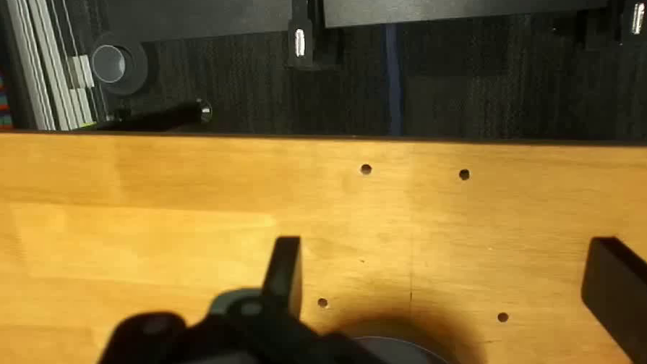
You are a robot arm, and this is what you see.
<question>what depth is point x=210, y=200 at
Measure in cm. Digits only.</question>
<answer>48.6</answer>
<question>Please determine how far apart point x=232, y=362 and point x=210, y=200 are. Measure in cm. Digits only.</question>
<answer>38.4</answer>
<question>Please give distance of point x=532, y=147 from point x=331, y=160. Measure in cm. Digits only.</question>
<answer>16.2</answer>
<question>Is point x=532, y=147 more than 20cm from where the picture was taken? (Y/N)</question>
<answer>Y</answer>
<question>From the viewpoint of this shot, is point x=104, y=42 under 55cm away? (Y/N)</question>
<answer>N</answer>
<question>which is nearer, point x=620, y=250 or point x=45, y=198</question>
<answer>point x=620, y=250</answer>
